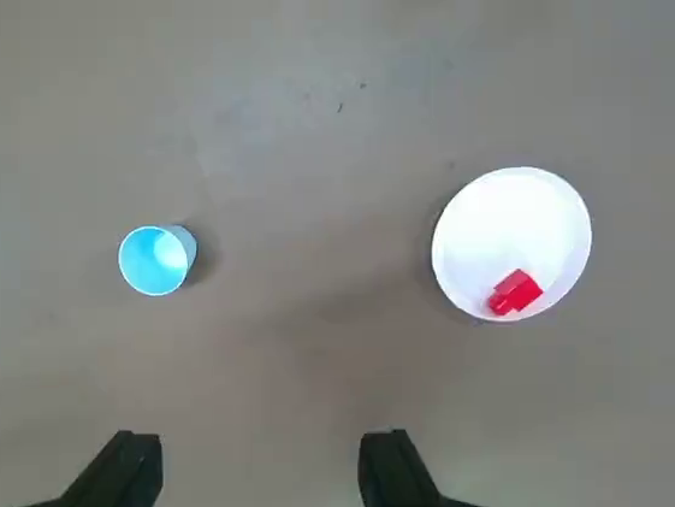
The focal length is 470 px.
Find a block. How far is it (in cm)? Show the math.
Location: (515, 294)
Edge pixels: (491, 314), (532, 279)
Apparent size = √((532 − 491)² + (314 − 279)²) = 54 px
True size ≈ 6.2 cm
Distance from the camera = focal length × true size / apparent size = 470 × 6.2 / 54 = 54.0 cm
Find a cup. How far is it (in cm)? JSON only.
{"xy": [155, 261], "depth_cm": 56.0}
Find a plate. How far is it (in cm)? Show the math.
Location: (530, 204)
Edge pixels: (453, 302), (569, 186)
Apparent size = √((569 − 453)² + (302 − 186)²) = 164 px
True size ≈ 18.6 cm
Distance from the camera = focal length × true size / apparent size = 470 × 18.6 / 164 = 53.3 cm
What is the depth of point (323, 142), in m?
0.54
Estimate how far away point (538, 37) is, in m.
0.50
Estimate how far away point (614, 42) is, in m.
0.50
